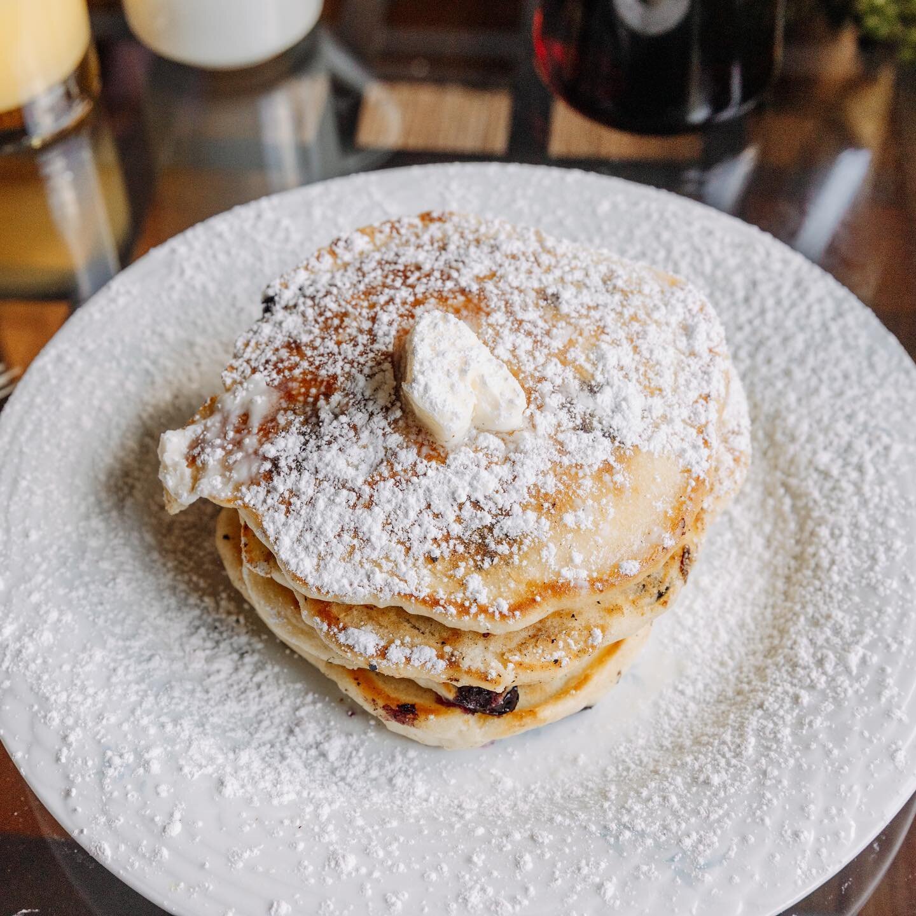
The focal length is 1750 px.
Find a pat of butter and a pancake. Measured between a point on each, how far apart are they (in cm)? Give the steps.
Pat of butter: at (458, 382), depth ~ 43.4 cm
Pancake: at (485, 488), depth ~ 43.8 cm
Offset across the image ~ 2.7 cm
Depth offset = 43.8 - 43.4 = 0.4 cm
Distance = sqrt(offset across the image**2 + depth offset**2) = sqrt(2.7**2 + 0.4**2) = 2.7 cm
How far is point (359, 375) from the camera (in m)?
0.46
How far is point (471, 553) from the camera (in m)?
0.43
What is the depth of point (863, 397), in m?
0.51
